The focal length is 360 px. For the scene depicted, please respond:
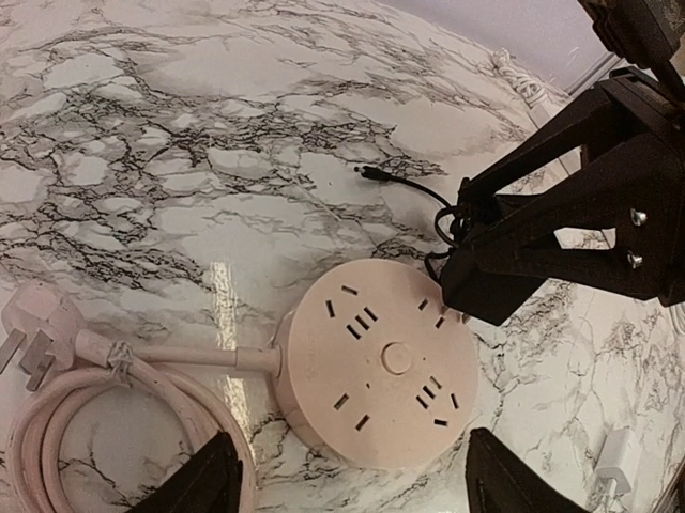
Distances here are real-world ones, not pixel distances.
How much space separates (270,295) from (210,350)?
4.2 centimetres

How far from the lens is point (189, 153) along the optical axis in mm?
192

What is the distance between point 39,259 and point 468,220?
20.0cm

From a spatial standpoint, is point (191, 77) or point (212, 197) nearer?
point (212, 197)

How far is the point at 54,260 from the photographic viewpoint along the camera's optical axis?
134 mm

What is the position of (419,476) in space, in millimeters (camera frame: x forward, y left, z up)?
(165, -36, -112)

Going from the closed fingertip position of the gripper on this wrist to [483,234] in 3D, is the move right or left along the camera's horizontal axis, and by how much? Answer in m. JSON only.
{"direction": "right", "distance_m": 0.049}

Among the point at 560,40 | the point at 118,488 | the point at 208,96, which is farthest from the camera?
the point at 560,40

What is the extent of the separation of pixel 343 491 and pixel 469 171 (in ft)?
0.867

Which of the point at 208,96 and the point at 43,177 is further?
the point at 208,96

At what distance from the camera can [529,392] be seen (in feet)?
0.723

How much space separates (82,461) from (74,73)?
0.791 feet

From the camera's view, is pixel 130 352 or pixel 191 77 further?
pixel 191 77

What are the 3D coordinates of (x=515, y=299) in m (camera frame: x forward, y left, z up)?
(0.150, -0.074, -0.016)

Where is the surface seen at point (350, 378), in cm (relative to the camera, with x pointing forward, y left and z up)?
(14.4, 0.0, -4.8)

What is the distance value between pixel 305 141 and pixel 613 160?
0.188m

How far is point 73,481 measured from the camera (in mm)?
101

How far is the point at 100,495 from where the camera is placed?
0.339 feet

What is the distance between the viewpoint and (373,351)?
154 millimetres

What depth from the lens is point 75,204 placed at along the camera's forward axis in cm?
14.9

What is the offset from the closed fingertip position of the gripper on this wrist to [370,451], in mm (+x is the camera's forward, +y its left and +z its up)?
(41, -8, -23)

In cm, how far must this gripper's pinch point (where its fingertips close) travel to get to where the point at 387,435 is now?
5.3

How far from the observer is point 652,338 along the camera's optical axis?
353 millimetres

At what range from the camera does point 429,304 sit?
7.05 inches

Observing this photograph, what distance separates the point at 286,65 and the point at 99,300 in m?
0.226

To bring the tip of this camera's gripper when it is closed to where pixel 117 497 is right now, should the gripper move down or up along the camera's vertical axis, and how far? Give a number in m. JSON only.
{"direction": "down", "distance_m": 0.044}

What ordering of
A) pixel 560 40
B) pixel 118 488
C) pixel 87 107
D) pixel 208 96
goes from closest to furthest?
pixel 118 488 → pixel 87 107 → pixel 208 96 → pixel 560 40
